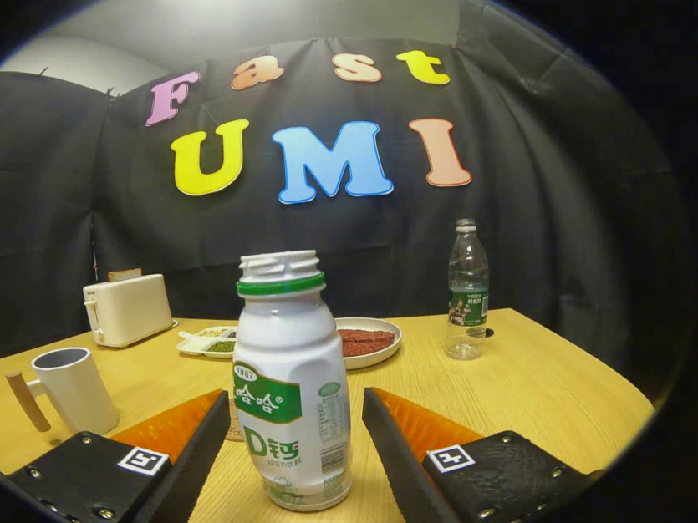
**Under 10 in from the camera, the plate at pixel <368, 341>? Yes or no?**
No.

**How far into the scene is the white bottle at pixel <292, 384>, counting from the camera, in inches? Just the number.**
3.8

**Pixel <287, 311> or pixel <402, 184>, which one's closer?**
pixel <287, 311>

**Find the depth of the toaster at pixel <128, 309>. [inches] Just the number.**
19.9

